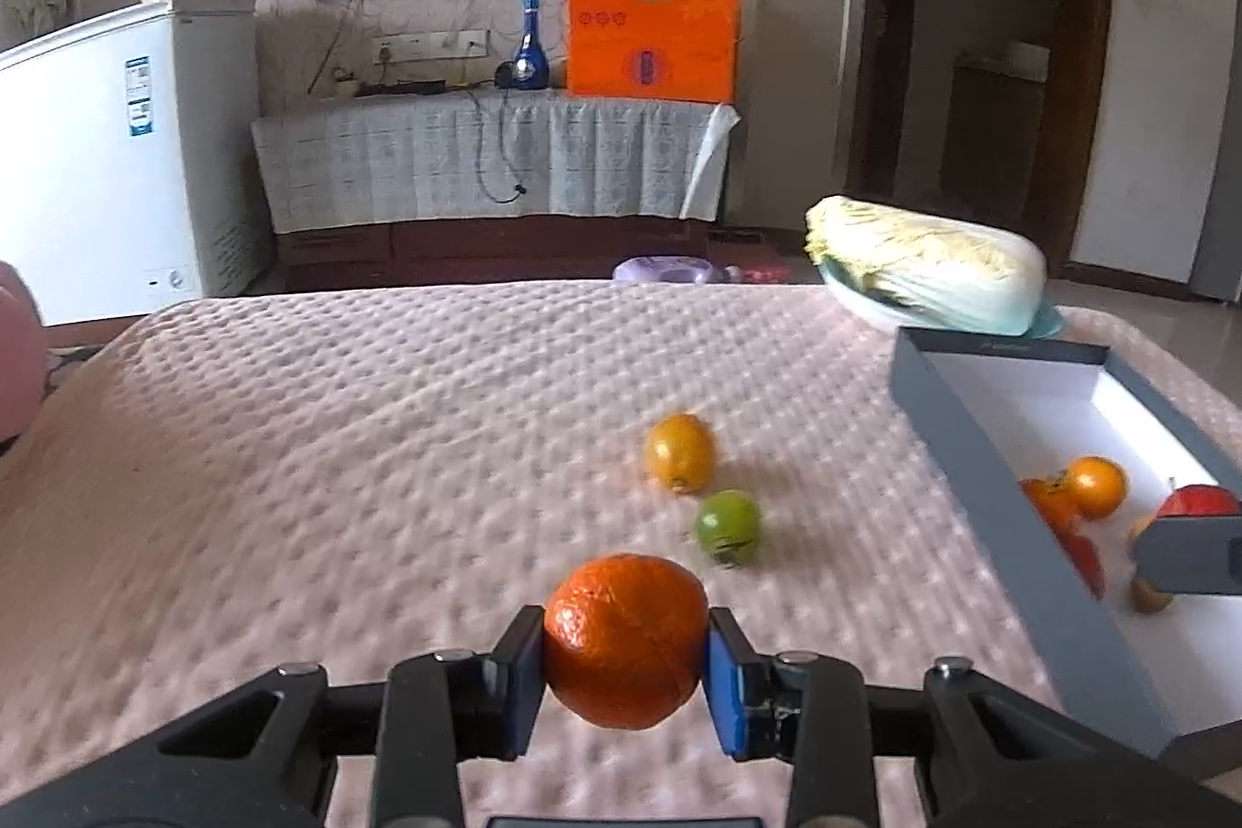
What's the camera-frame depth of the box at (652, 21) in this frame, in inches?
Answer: about 57.2 inches
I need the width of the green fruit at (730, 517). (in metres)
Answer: about 0.026 metres
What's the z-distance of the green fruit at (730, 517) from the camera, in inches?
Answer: about 10.9 inches
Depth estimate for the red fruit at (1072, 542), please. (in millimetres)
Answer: about 249 millimetres
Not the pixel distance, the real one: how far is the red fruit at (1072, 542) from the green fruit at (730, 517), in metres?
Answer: about 0.146 metres
